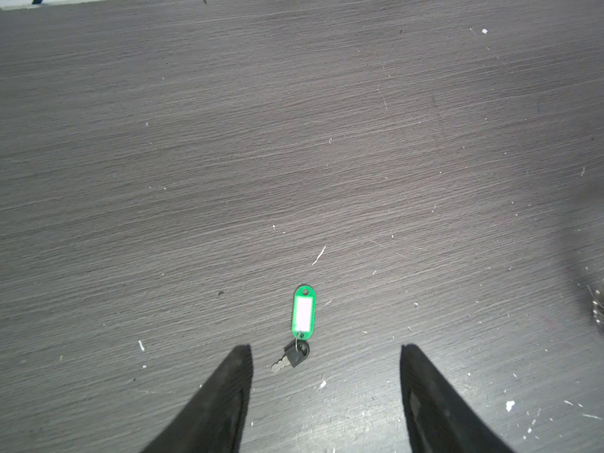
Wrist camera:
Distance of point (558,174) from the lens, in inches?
Around 11 in.
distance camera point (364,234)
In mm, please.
Roughly 272 mm.
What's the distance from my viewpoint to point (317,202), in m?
Approximately 0.28 m.
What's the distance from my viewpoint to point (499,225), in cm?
About 27 cm.
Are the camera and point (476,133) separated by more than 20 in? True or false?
False.
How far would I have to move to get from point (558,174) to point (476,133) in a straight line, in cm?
Around 11 cm, point to point.
